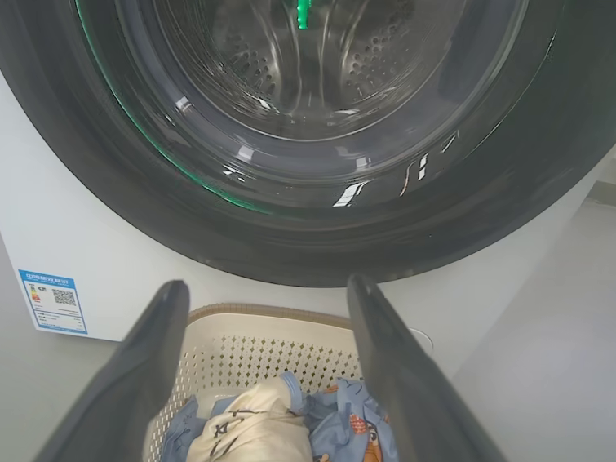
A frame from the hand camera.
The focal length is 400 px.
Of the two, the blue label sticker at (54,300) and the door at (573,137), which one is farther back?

blue label sticker

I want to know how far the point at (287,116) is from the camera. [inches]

14.9

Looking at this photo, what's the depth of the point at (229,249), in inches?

14.8

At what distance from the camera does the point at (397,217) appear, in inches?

14.1

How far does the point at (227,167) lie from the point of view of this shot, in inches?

14.4

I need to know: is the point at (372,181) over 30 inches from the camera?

no

